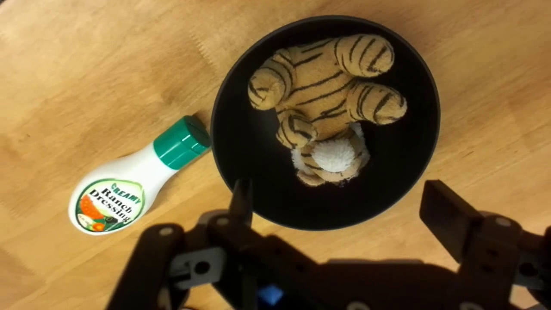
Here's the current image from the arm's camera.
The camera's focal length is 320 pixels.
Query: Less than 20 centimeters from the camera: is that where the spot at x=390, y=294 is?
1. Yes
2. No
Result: 1. Yes
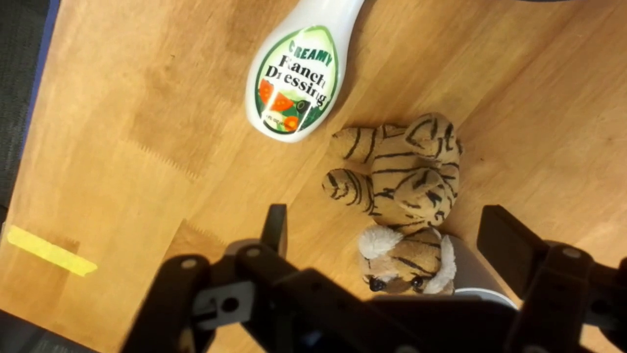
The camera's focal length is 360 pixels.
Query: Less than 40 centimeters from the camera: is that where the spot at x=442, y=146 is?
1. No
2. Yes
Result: 2. Yes
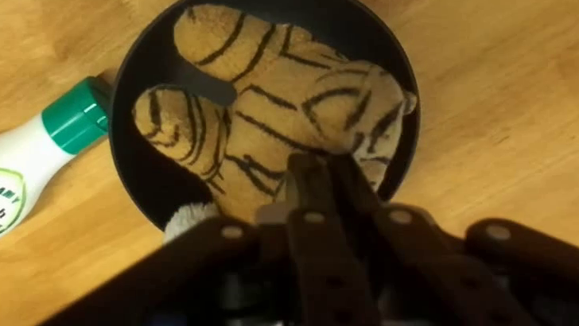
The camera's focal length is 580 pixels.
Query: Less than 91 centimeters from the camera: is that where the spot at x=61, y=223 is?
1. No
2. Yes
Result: 2. Yes
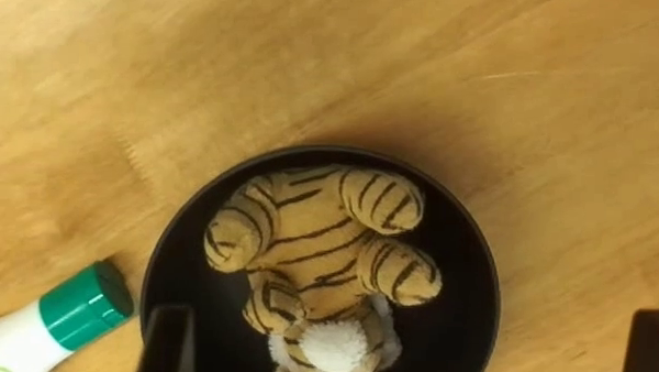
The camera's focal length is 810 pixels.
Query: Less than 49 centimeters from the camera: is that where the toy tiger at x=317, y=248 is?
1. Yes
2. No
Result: 1. Yes
